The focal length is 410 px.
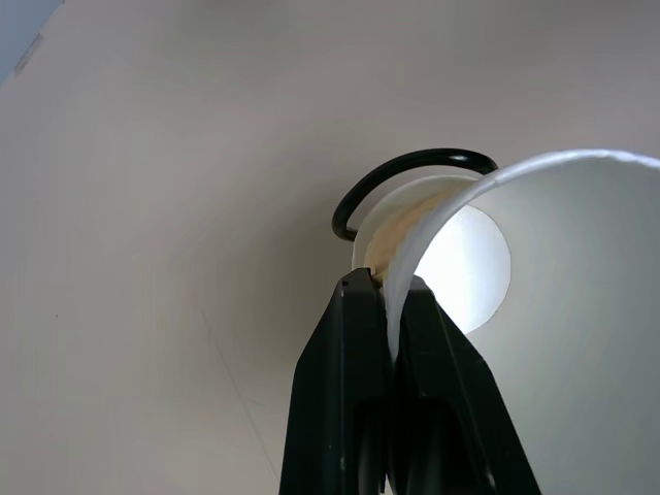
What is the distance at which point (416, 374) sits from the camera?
6.0 centimetres

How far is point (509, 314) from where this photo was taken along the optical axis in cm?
14.9

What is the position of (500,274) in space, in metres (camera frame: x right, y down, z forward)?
(0.065, 0.010, 0.155)

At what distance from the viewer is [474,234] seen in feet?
0.508

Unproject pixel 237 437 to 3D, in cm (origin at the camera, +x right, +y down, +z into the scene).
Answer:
(-7.0, 14.2, 30.6)

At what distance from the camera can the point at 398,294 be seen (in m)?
0.072

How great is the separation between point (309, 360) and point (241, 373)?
264mm

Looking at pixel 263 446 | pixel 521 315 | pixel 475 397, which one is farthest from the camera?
pixel 263 446

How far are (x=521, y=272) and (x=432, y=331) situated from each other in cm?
9.9

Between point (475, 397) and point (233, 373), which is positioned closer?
point (475, 397)

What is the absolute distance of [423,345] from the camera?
6.4cm

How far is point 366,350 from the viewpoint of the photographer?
0.207ft

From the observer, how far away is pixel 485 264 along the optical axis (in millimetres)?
155

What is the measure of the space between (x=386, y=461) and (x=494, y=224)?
0.371ft

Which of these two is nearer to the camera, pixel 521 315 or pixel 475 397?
pixel 475 397

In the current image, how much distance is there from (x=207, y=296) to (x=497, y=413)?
11.26 inches

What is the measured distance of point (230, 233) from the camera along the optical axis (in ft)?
1.026

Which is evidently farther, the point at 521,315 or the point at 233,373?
the point at 233,373

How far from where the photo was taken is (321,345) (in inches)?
2.60

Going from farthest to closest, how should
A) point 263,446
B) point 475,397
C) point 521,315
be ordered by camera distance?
1. point 263,446
2. point 521,315
3. point 475,397

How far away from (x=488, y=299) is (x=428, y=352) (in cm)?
10.3

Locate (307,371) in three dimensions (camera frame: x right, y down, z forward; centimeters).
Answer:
(-0.3, 1.9, 6.3)

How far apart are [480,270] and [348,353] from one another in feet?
0.355
